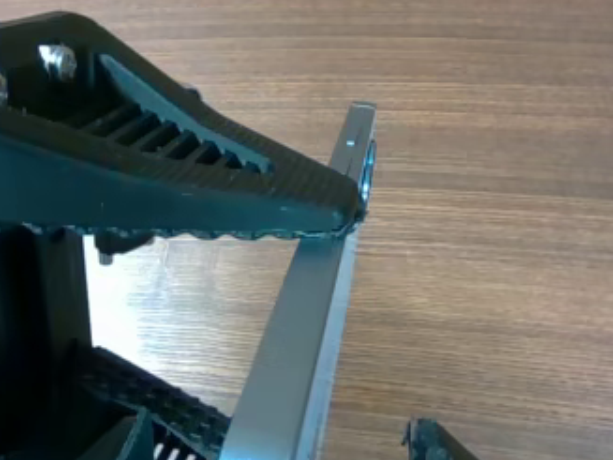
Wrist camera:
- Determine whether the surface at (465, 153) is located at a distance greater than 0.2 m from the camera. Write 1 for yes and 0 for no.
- 1
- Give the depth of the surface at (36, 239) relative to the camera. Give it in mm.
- 145 mm.
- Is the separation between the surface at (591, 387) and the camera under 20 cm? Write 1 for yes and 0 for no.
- 0
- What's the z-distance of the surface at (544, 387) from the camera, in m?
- 0.382 m.
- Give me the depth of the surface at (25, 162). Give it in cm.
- 9.0 cm.
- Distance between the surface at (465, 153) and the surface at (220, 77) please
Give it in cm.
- 20.6 cm.
